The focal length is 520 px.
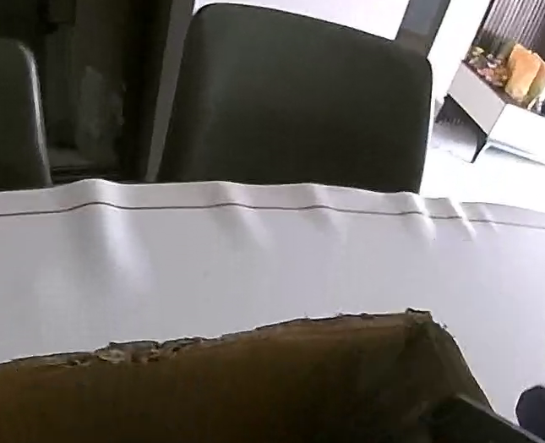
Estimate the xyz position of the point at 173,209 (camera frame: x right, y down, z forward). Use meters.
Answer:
(-0.088, -0.012, 0.468)

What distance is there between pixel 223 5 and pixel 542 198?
254.3 cm

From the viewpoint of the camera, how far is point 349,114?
2.375 ft

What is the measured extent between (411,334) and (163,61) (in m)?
1.195

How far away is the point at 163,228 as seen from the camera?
17.53 inches

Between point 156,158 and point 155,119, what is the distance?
0.360 feet

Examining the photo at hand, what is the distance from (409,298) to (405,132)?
352mm

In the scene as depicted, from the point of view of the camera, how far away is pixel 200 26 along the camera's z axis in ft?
2.038

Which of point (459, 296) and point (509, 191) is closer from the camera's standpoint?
point (459, 296)

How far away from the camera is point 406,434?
259 millimetres

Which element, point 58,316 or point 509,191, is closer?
point 58,316

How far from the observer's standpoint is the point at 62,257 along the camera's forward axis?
389 mm

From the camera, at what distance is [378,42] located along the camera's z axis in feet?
2.337

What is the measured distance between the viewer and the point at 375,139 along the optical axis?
746 mm

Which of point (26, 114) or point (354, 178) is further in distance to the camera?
point (354, 178)

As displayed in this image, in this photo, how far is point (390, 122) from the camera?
0.747 meters

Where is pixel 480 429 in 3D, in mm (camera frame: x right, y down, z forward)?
(58, 49, 124)

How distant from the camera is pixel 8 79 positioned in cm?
42.6

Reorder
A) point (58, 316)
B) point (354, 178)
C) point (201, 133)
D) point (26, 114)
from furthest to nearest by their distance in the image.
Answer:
point (354, 178) → point (201, 133) → point (26, 114) → point (58, 316)

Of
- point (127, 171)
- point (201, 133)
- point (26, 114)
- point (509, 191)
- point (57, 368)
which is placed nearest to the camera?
point (57, 368)

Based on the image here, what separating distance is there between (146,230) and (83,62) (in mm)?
1193

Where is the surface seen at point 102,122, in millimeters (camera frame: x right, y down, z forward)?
(-519, -335, 1594)
